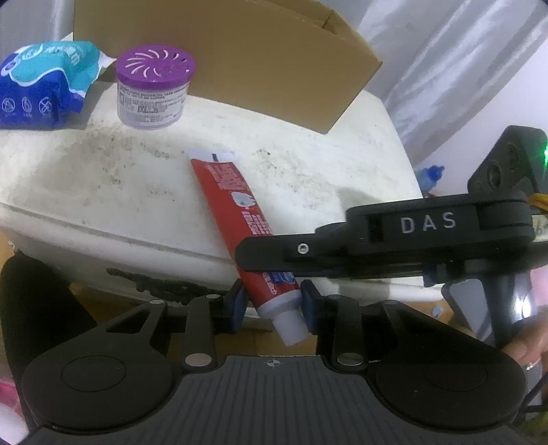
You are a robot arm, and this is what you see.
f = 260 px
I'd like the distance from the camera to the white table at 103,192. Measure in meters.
0.147 m
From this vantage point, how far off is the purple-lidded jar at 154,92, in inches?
6.1 in
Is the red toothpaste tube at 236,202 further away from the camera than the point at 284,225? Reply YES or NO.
NO
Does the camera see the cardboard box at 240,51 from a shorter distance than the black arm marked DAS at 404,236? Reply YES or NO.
NO
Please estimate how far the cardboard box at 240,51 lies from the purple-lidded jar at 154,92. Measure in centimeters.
8.7 cm
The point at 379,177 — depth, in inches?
11.3 in
